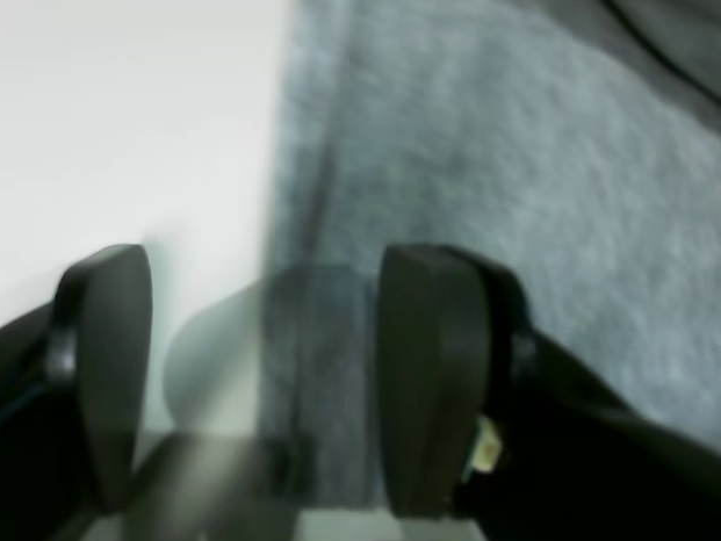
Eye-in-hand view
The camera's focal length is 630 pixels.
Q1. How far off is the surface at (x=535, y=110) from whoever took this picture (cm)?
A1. 15.8

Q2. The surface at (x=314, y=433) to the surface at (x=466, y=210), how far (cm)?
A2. 6.0

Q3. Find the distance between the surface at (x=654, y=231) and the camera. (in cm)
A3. 17.2

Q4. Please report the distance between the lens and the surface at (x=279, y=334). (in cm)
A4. 13.0

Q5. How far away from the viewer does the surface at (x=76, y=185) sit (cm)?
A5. 11.4

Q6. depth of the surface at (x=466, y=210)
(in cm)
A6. 14.8

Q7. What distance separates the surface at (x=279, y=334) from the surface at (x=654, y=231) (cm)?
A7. 10.3

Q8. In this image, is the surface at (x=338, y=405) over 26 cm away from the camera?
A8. Nope

